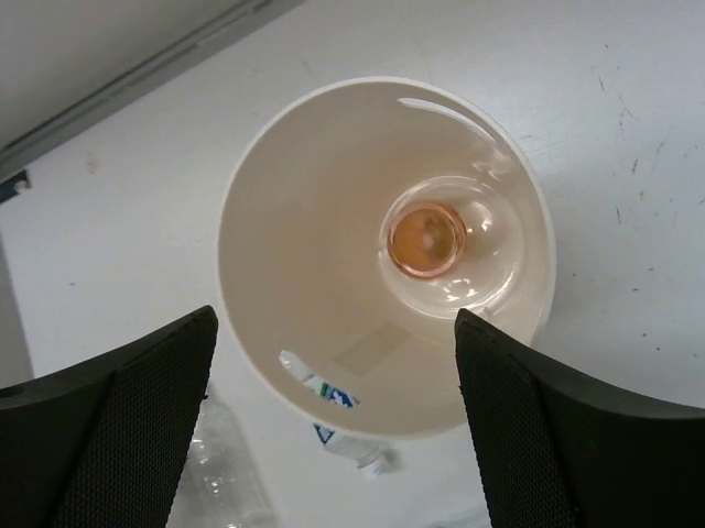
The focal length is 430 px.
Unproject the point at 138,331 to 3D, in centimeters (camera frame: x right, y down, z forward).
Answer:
(-32.3, 9.2, 64.5)

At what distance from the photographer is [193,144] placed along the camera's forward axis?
57.7 cm

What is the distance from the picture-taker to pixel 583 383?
0.084 m

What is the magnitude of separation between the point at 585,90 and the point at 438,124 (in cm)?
22.8

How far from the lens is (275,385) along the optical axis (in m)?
0.257

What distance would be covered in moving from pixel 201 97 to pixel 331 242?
34.6 cm

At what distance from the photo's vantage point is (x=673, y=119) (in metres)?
0.371

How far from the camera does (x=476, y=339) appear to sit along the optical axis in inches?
4.78

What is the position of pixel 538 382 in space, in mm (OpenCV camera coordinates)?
(37, 22, 85)

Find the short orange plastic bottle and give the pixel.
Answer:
(426, 243)

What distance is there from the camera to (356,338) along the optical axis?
13.87 inches

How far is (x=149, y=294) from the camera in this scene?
63.0 cm

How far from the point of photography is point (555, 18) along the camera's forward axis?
15.74 inches

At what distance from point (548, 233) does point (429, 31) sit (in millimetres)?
345

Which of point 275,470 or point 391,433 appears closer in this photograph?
point 391,433

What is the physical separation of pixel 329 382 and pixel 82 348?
598mm

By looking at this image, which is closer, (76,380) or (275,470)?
(76,380)
